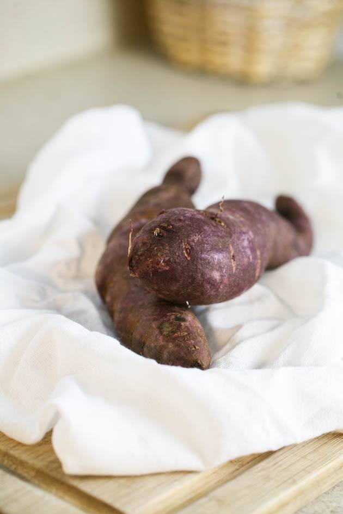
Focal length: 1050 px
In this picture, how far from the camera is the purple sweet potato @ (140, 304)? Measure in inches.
About 26.2 inches
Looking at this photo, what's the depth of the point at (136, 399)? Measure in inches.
About 23.9 inches
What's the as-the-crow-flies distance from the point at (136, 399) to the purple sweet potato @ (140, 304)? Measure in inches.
About 3.1 inches
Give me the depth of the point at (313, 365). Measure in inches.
About 25.3 inches
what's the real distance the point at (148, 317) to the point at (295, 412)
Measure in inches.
About 4.2 inches
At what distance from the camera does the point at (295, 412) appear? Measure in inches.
About 24.1 inches
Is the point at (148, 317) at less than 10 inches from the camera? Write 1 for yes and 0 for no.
0
